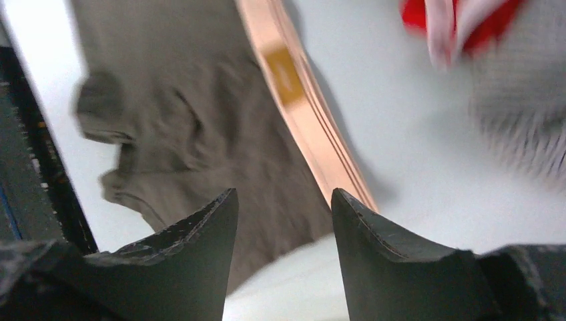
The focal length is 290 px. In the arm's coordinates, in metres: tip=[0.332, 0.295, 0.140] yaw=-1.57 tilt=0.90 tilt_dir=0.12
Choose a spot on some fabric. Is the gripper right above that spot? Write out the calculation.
Fabric: pixel (175, 101)
Spot straight below the gripper: (304, 181)
Error right in the image ≈ -0.128 m
Error up in the image ≈ 0.077 m
Image right, in the arm's axes = (cos(yaw), sin(yaw)) = (cos(-1.57), sin(-1.57)) = (0.001, -1.000)
Image up, in the arm's axes = (-sin(yaw), cos(yaw)) = (1.000, 0.001)
Move = error right × image right + error up × image up = -0.128 × (0.001, -1.000) + 0.077 × (1.000, 0.001) = (0.077, 0.128) m
New position = tip + move = (0.332, 0.295) + (0.077, 0.128) = (0.409, 0.423) m
Distance to move = √(0.077² + 0.128²) = 0.149 m
Lined up (within 0.02 m)? 0.149 ≥ 0.02, so no
